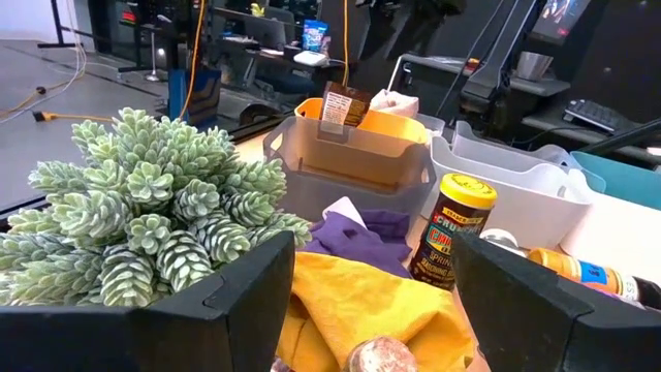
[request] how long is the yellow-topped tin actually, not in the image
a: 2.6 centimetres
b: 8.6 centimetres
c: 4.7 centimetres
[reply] c: 4.7 centimetres
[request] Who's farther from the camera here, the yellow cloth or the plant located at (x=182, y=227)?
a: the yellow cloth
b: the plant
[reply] a: the yellow cloth
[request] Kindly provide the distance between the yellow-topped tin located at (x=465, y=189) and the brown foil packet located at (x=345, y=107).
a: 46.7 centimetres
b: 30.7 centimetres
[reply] b: 30.7 centimetres
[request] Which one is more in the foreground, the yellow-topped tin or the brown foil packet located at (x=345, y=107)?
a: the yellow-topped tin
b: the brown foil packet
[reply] a: the yellow-topped tin
